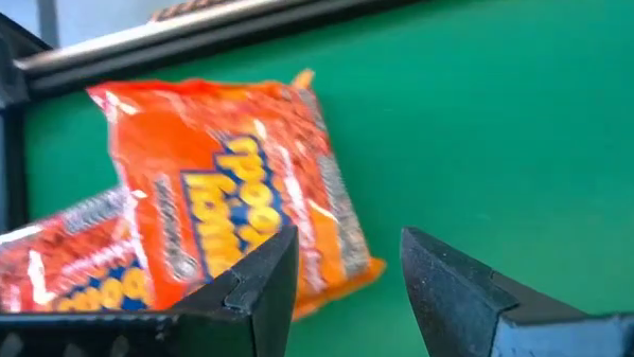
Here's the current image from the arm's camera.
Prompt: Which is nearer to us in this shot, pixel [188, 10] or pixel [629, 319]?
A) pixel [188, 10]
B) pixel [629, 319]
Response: B)

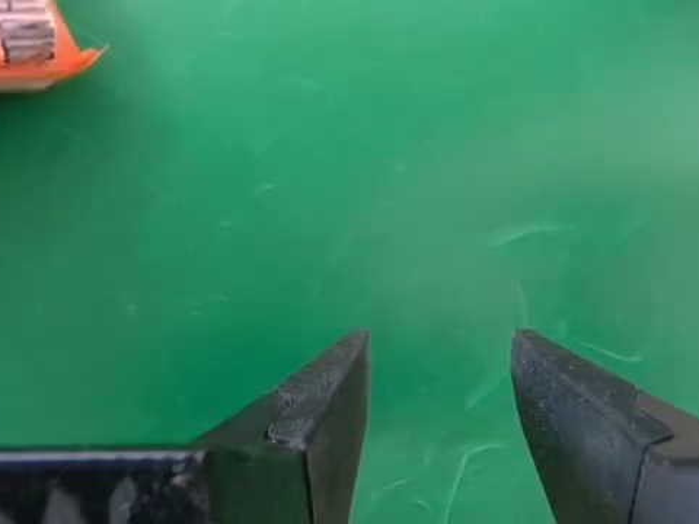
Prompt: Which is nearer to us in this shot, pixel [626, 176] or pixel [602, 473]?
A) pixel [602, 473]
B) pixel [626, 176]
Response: A)

